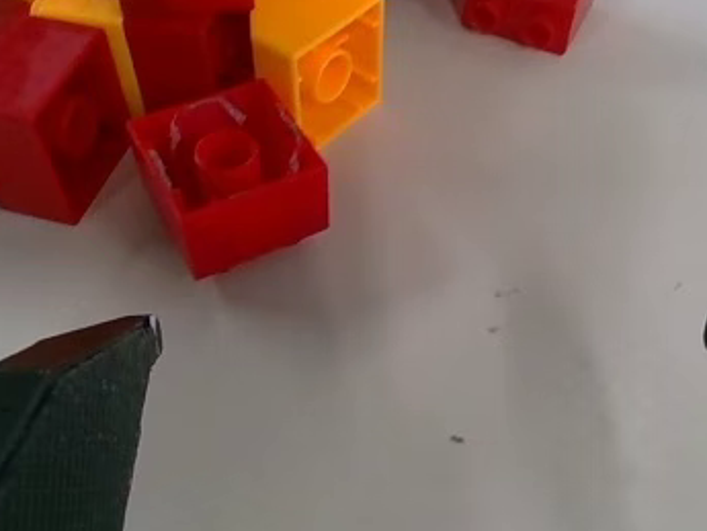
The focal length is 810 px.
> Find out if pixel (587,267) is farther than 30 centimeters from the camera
no
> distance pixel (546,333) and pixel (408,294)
around 2.8 centimeters
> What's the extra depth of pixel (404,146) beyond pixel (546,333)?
around 3.2 centimeters
